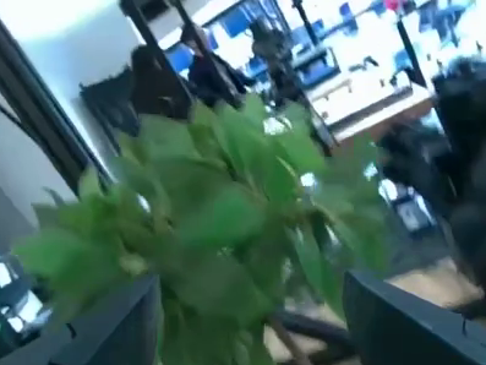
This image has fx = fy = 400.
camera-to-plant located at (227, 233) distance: 0.216m.
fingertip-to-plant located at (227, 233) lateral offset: Left 0.010m.
